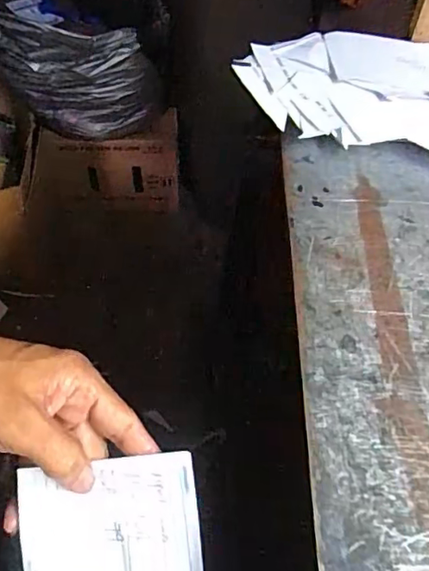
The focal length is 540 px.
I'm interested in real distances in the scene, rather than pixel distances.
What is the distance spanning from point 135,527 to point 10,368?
10.5 cm

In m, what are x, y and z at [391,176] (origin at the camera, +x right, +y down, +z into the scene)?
(0.122, -0.079, 0.390)

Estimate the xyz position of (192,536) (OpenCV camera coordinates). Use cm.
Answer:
(-1.4, 12.5, 30.8)

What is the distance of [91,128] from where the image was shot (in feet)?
4.08

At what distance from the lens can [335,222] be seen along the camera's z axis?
0.36m

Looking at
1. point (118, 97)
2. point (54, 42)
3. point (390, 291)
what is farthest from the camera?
point (118, 97)

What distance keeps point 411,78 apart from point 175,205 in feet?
3.52

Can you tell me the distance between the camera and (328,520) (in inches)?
10.61

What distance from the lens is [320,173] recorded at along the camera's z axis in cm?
38.5

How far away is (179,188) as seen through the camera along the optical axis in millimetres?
1467

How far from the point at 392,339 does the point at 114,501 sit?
0.572 ft

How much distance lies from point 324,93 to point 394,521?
0.29m

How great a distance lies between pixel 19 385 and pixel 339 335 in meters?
0.18

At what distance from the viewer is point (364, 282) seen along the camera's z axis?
33.9cm

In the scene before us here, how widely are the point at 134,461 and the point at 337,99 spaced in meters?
0.29

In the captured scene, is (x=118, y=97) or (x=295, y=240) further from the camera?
(x=118, y=97)

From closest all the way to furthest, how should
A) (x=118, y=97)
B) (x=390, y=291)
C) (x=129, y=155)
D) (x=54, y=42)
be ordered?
(x=390, y=291), (x=54, y=42), (x=118, y=97), (x=129, y=155)

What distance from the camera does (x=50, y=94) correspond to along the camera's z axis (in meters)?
1.16

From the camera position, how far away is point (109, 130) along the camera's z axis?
126.2 cm

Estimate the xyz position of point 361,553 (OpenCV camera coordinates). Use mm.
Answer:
(59, 109, 265)

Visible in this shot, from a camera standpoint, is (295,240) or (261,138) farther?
(261,138)

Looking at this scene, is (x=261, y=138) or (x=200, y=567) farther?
(x=261, y=138)

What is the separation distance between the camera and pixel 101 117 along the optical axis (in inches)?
47.65
